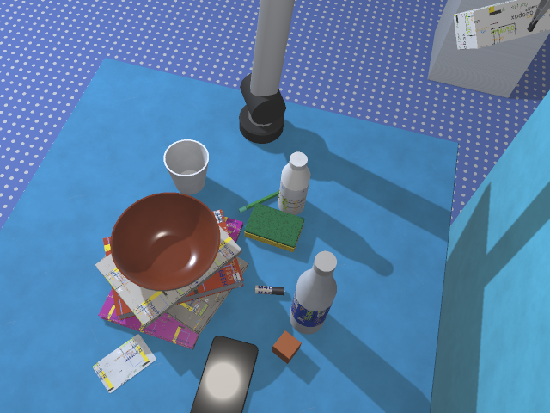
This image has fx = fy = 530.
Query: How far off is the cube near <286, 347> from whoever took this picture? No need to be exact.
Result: 84 cm
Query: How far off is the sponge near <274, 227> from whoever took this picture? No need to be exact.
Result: 96 cm
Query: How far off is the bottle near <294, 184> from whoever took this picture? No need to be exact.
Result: 91 cm
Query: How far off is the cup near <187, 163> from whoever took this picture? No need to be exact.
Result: 102 cm
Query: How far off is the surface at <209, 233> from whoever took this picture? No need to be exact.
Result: 87 cm
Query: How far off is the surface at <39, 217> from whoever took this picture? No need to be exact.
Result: 97 cm
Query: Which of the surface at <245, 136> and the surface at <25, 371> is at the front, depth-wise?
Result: the surface at <25, 371>
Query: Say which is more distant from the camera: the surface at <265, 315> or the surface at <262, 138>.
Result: the surface at <262, 138>
